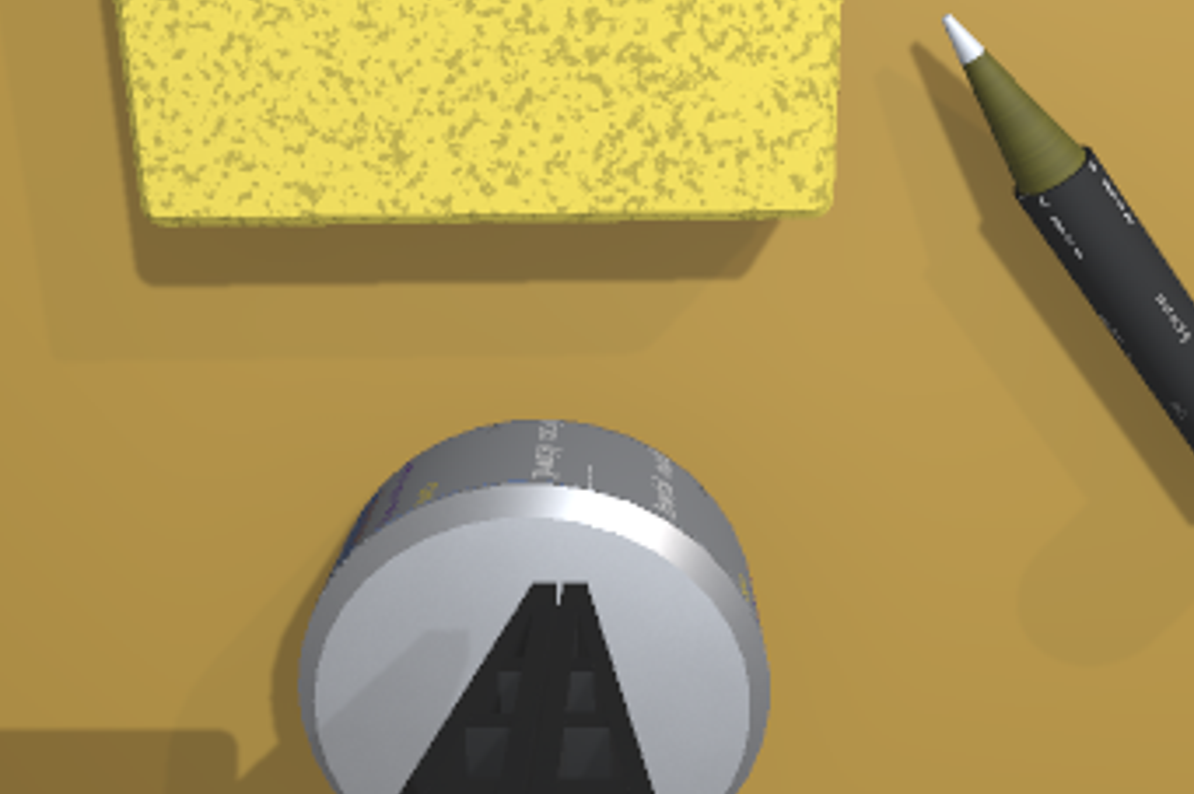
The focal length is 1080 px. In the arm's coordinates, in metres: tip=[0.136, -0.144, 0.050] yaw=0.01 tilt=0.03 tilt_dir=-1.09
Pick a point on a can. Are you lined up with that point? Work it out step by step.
Can: pixel (474, 571)
Where the gripper would land: (580, 372)
Gap right in the image ≈ -0.017 m
Gap up in the image ≈ -0.022 m
Image right, in the arm's axes = (cos(yaw), sin(yaw)) = (cos(0.01), sin(0.01)) = (1.000, 0.010)
Image up, in the arm's axes = (-sin(yaw), cos(yaw)) = (-0.010, 1.000)
Move = gap right × image right + gap up × image up = -0.017 × (1.000, 0.010) + (-0.022) × (-0.010, 1.000) = (-0.017, -0.022) m
New position = tip + move = (0.136, -0.144) + (-0.017, -0.022) = (0.119, -0.166) m
Distance to move = √((-0.017)² + (-0.022)²) = 0.028 m
Lined up (within 0.02 m)? 0.028 ≥ 0.02, so no
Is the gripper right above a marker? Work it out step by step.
Marker: pixel (1132, 292)
Where the gripper would land: (580, 372)
Gap right in the image ≈ 0.099 m
Gap up in the image ≈ 0.020 m
Image right, in the arm's axes = (cos(yaw), sin(yaw)) = (cos(0.01), sin(0.01)) = (1.000, 0.010)
Image up, in the arm's axes = (-sin(yaw), cos(yaw)) = (-0.010, 1.000)
Move = gap right × image right + gap up × image up = 0.099 × (1.000, 0.010) + 0.020 × (-0.010, 1.000) = (0.099, 0.021) m
New position = tip + move = (0.136, -0.144) + (0.099, 0.021) = (0.235, -0.123) m
Distance to move = √(0.099² + 0.021²) = 0.101 m
Lined up (within 0.02 m)? 0.101 ≥ 0.02, so no
